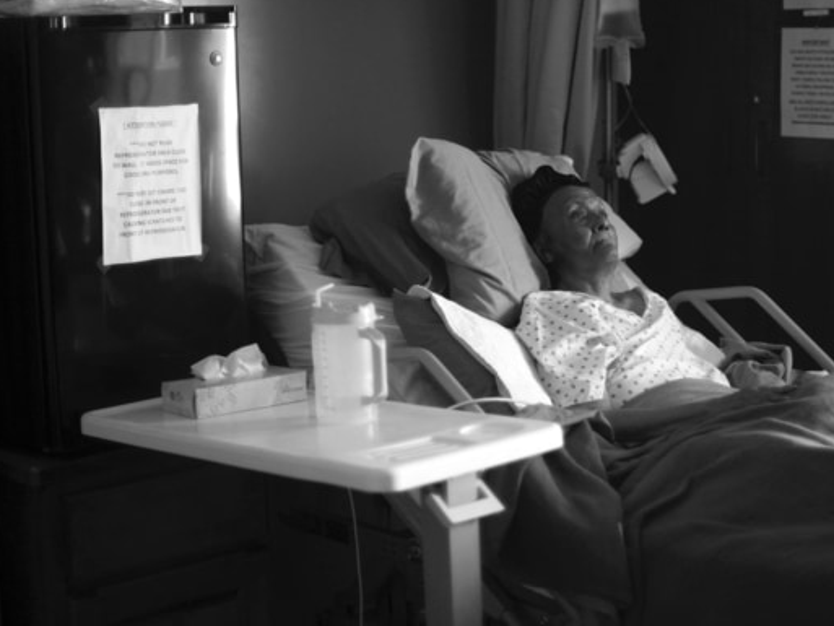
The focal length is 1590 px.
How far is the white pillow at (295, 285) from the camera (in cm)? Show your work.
Edges: (251, 299), (389, 299)
Real size ≈ 27.1 cm
Size in the image = 389 − 251 = 138 px
Depth = focal length × real size / size in the image = 1590 × 27.1 / 138 = 312.2 cm
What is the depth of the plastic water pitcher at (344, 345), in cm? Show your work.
Edges: (336, 285), (335, 421)
Real size ≈ 20.6 cm
Size in the image = √((336 − 335)² + (421 − 285)²) = 136 px
Depth = focal length × real size / size in the image = 1590 × 20.6 / 136 = 240.8 cm
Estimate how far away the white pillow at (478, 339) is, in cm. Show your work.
Edges: (419, 285), (536, 405)
Real size ≈ 31.8 cm
Size in the image = √((536 − 419)² + (405 − 285)²) = 168 px
Depth = focal length × real size / size in the image = 1590 × 31.8 / 168 = 301.0 cm
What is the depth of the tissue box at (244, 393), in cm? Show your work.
Edges: (162, 402), (308, 384)
Real size ≈ 23.4 cm
Size in the image = √((308 − 162)² + (402 − 384)²) = 147 px
Depth = focal length × real size / size in the image = 1590 × 23.4 / 147 = 253.1 cm
